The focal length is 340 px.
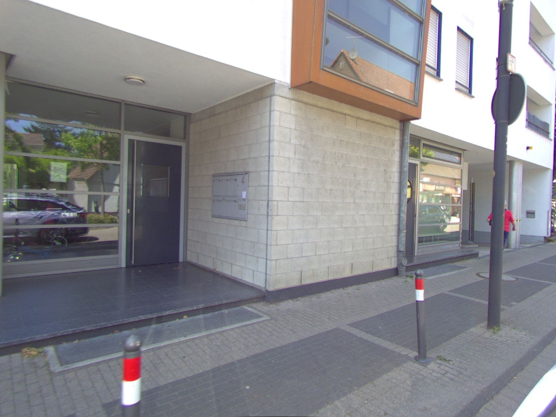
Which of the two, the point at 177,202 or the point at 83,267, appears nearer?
the point at 83,267

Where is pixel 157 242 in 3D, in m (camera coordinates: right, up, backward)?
(-2.25, -0.61, -6.47)

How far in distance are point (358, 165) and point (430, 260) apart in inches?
132

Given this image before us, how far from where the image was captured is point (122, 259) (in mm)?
6099

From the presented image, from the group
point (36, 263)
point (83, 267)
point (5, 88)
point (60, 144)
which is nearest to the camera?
point (5, 88)

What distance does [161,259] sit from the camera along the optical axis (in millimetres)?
6533

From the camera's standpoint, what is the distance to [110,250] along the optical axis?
5949 millimetres

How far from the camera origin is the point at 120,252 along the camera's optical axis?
6038mm

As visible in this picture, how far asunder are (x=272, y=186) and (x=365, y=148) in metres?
2.14

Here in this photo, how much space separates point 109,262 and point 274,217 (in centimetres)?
317

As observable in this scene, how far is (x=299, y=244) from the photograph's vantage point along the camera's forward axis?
5123mm

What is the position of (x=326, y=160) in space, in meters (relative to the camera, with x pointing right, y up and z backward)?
(0.75, 0.73, -5.39)

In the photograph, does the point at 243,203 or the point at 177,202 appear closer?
the point at 243,203

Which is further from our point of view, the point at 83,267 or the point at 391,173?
the point at 391,173

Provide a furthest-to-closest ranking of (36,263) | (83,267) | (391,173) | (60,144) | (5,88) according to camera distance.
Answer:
(60,144), (391,173), (83,267), (36,263), (5,88)

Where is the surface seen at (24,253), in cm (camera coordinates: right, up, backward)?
(-429, -74, -586)

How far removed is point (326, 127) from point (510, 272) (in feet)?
17.9

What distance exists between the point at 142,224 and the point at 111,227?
0.50 meters

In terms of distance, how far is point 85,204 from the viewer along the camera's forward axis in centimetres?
1194

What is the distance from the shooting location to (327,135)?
17.8 feet

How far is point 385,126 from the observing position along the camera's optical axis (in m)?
6.40

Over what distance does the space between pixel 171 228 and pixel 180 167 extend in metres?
1.15

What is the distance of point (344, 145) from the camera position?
5.68 metres
